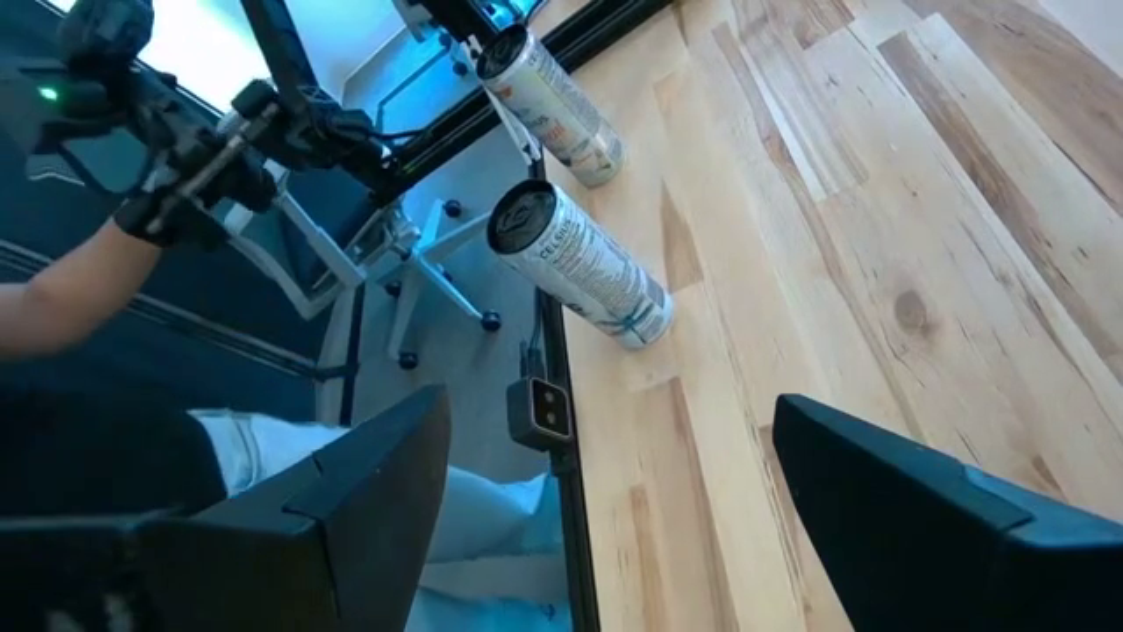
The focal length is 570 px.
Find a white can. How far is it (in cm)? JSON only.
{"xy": [548, 237], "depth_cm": 34.4}
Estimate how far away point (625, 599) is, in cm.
38.1
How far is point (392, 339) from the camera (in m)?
2.085
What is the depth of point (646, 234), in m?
0.507
